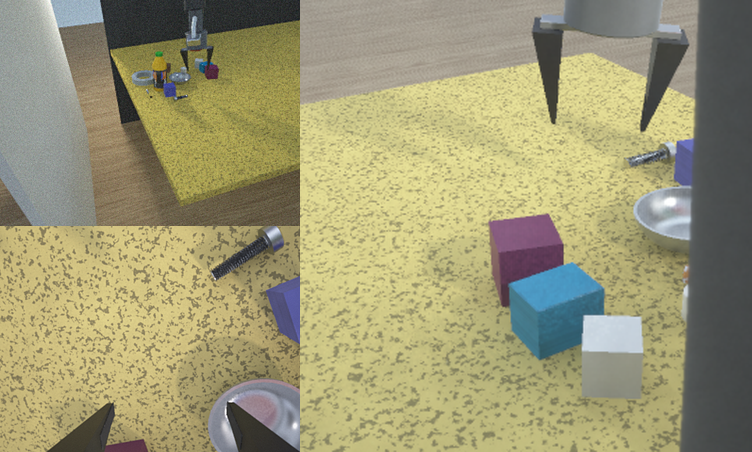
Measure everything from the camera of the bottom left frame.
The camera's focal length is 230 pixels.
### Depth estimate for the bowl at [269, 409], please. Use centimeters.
22.4 cm

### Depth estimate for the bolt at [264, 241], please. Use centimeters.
17.7 cm

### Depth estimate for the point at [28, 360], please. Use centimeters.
26.3 cm

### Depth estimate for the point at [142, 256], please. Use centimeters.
21.3 cm

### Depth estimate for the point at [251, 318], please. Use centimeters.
20.9 cm

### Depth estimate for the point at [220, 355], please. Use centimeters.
22.3 cm

